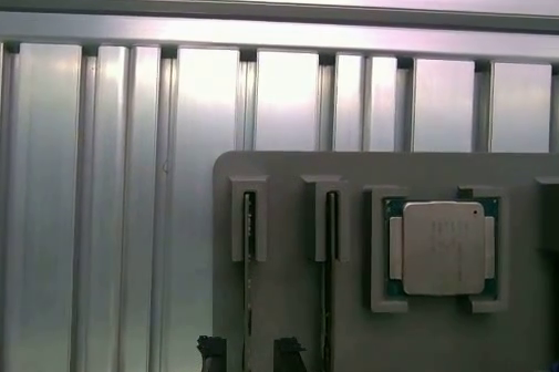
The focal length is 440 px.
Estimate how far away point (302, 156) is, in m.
0.213
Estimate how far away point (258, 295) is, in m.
0.209
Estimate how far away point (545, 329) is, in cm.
21.1
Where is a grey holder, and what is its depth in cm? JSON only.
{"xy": [298, 173], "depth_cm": 21.2}
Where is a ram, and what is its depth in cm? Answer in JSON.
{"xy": [249, 251], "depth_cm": 19.3}
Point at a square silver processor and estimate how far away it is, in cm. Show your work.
Pixel: (444, 248)
Opposite edges: (444, 202), (444, 295)
Span in pixels = 295 - 202 = 93 px
Actual span ≈ 4.3 cm
Distance from the camera = focal length × actual span / span in pixels = 440 × 4.3 / 93 = 20.3 cm
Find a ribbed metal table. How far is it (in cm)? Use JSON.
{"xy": [43, 228], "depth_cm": 21.8}
